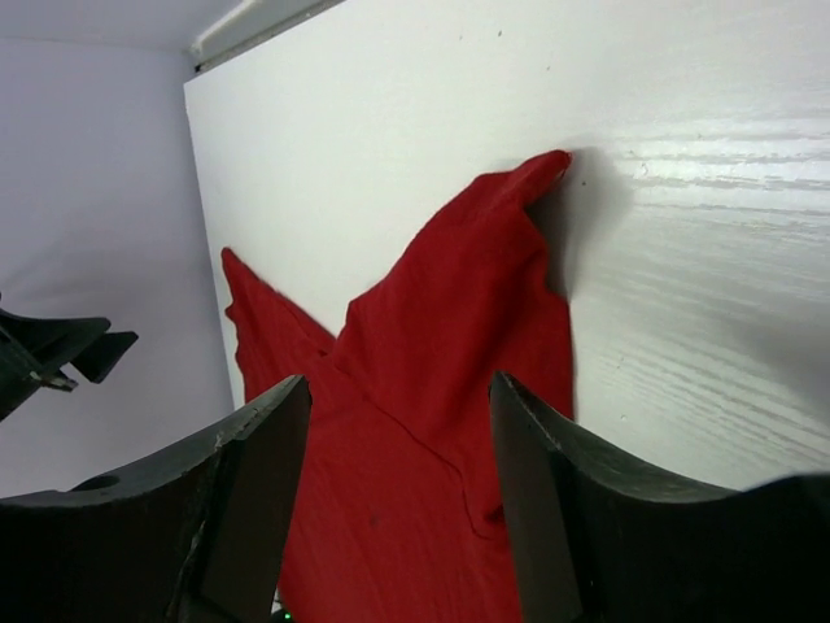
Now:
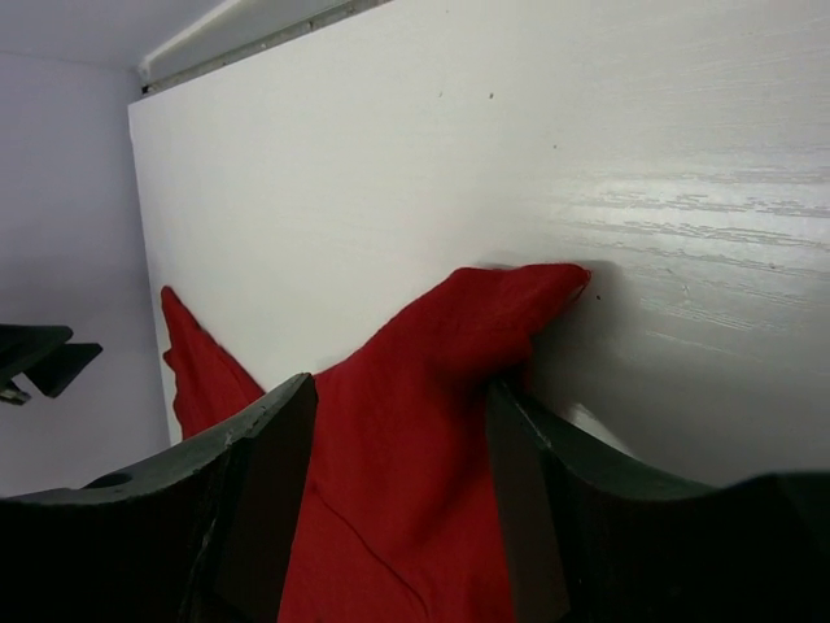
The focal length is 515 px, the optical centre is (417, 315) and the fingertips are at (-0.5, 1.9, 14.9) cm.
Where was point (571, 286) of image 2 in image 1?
[558, 167]
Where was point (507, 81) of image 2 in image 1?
[513, 18]
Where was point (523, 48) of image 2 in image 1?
out of view
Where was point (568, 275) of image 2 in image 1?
[557, 161]
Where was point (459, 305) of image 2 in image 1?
[478, 200]
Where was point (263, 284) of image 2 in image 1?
[315, 226]
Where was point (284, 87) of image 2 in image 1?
[328, 49]
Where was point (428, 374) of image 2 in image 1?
[456, 258]
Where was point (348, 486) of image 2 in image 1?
[395, 380]
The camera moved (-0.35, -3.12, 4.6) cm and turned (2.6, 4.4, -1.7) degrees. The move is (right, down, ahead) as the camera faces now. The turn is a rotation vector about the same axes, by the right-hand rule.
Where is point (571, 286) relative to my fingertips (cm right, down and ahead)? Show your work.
Same point in image 1: (558, 167)
Lens distortion: small
Without the rotation = (558, 167) rotated by (-2.6, -4.4, 1.7) degrees = (519, 198)
Shift in y = 198 - 286 = -88 px
Pixels from centre = 198 - 315 = -117 px
Depth = (focal length * move down - pixels from centre * move ahead) / shift = (515 * (-3.12) - (-117) * 4.6) / (-88) = (-1606.8 - (-538.2)) / (-88) = -1068.6 / (-88) = 12.1 cm
Right of the camera = (x - centre x) * depth / focal length = (571 - 417) * 12.1 / 515 = 3.6 cm
Down from the camera = (y - centre y) * depth / focal length = (286 - 315) * 12.1 / 515 = -0.7 cm
From the fingertips = (right, down, depth) - fingertips = (3.6, -0.7, 12.1) - (-0.5, 1.9, 14.9) = (4.1, -2.6, -2.8) cm
Would the fingertips close on that exact spot? no
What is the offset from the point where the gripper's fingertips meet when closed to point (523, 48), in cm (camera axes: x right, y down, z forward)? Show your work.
Same point in image 1: out of view, so can't triangulate
Depth ≈ 14.2 cm
Right of the camera = (x - centre x) * depth / focal length = (523 - 417) * 14.2 / 515 = 2.9 cm
Down from the camera = (y - centre y) * depth / focal length = (48 - 315) * 14.2 / 515 = -7.4 cm
From the fingertips = (right, down, depth) - fingertips = (2.9, -7.4, 14.2) - (-0.5, 1.9, 14.9) = (3.4, -9.3, -0.7) cm
Would the fingertips close on that exact spot? no
